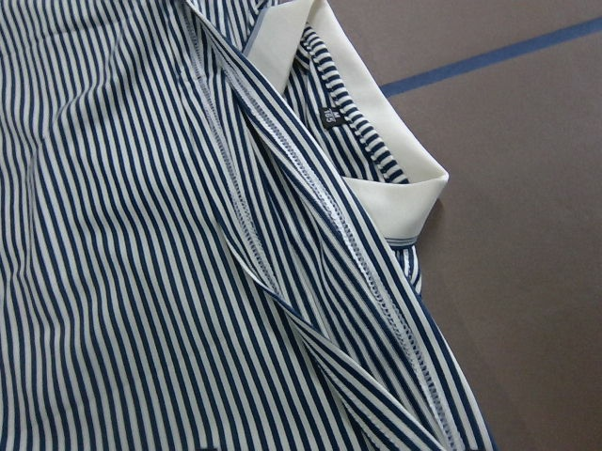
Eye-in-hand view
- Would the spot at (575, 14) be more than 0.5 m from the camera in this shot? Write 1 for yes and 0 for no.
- 0
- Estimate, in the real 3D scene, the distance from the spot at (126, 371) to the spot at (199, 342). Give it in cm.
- approx 4.2 cm
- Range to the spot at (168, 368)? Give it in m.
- It's 0.230 m away.
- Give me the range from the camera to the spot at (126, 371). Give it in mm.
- It's about 232 mm away.
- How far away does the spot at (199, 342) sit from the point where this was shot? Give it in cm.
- Around 23.1 cm.
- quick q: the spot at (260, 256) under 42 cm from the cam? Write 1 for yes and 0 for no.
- 1
